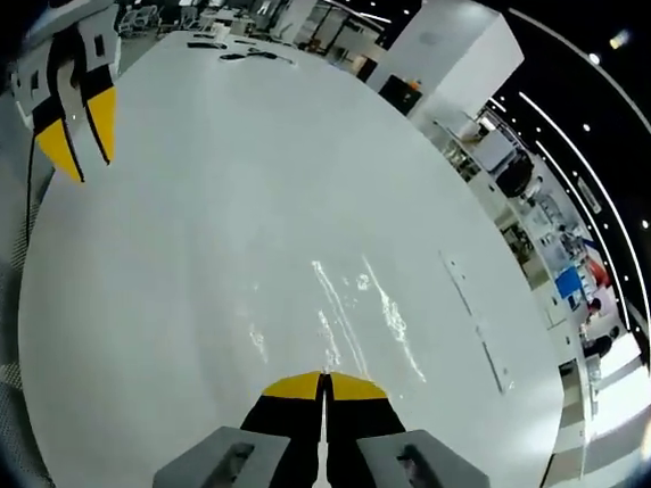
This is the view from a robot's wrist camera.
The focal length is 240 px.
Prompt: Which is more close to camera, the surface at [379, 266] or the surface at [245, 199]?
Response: The surface at [245, 199].

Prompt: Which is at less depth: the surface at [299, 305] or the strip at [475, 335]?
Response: The surface at [299, 305].

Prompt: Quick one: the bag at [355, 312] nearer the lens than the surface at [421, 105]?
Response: Yes.

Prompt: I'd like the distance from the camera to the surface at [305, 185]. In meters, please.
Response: Approx. 0.325 m.

